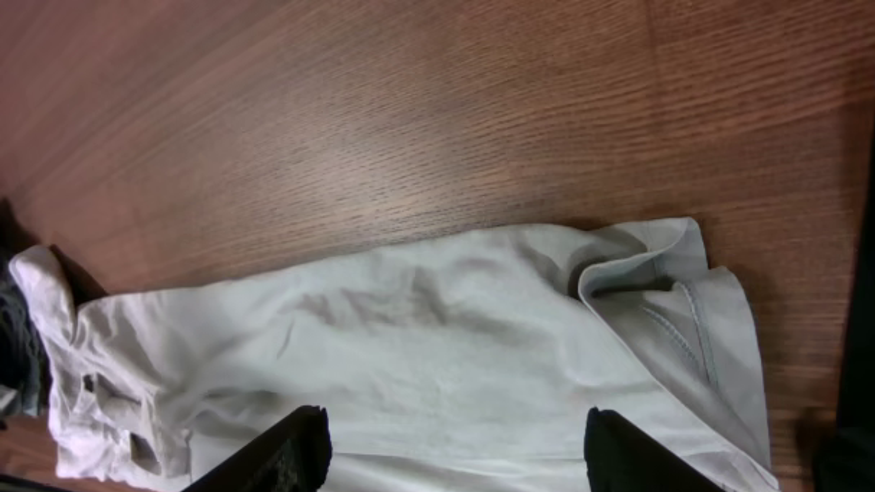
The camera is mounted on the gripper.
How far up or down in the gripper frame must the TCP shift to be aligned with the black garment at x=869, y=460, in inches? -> Down 2.8in
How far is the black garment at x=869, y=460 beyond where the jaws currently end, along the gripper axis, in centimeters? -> Roughly 5.8cm
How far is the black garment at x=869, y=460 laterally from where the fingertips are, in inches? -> Right 6.2in
